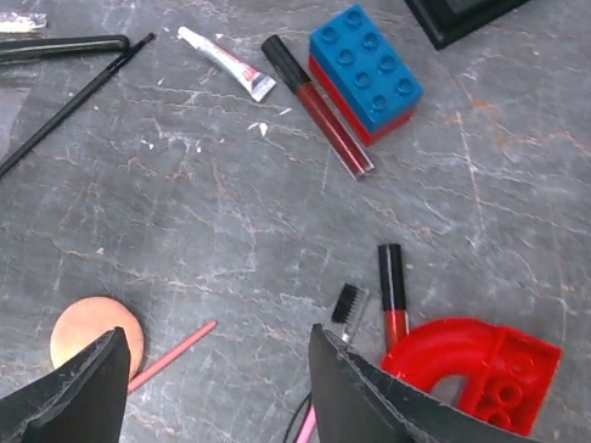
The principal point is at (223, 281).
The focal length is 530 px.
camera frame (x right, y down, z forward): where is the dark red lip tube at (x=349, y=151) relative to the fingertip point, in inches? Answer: 3.0, -3.7, 6.3
